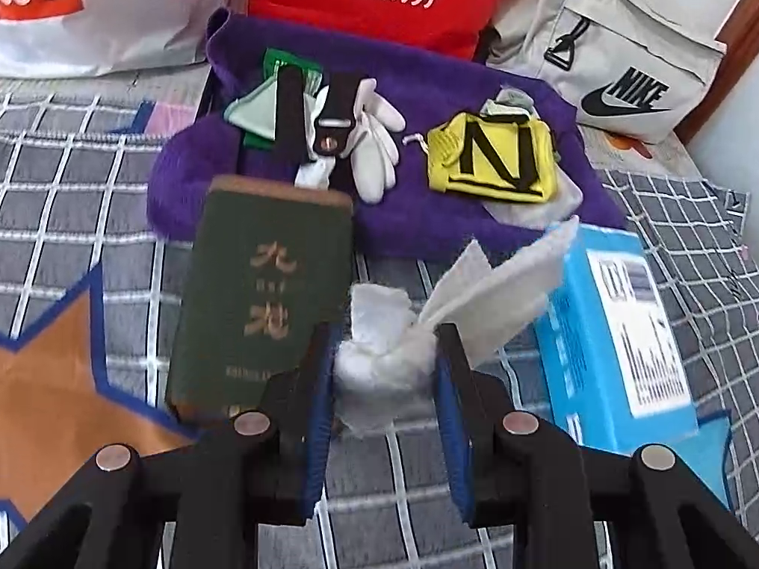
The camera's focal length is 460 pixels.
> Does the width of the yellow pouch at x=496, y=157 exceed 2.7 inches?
Yes
